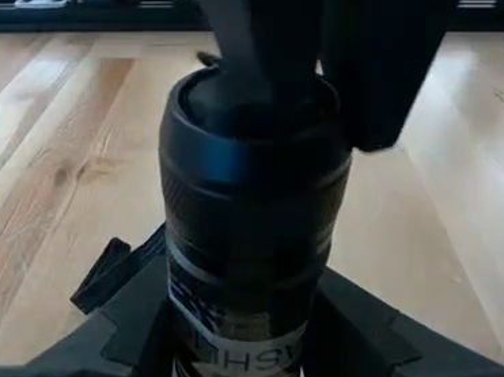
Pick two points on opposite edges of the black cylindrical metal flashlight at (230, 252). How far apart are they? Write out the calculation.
True span ≈ 2.7 cm
Endpoints: (169, 252), (328, 252)
Apparent span = 328 - 169 = 159 px
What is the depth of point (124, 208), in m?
0.230
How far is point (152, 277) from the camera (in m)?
0.090
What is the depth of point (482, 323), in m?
0.170
